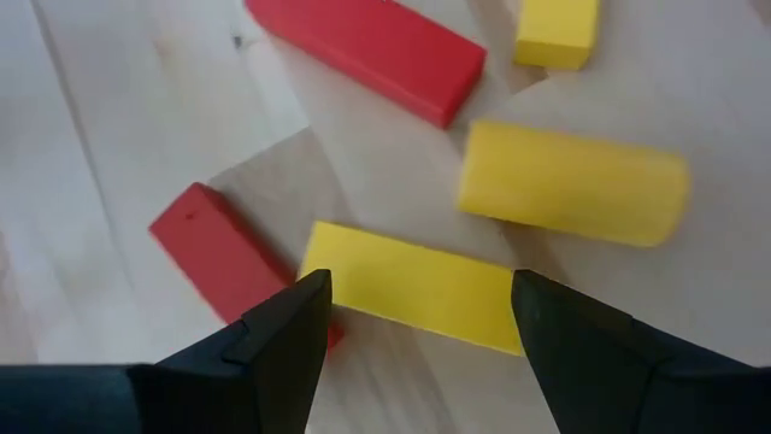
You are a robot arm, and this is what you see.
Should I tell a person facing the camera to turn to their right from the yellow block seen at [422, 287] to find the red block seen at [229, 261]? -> yes
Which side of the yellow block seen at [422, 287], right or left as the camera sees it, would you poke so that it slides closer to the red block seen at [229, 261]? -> right
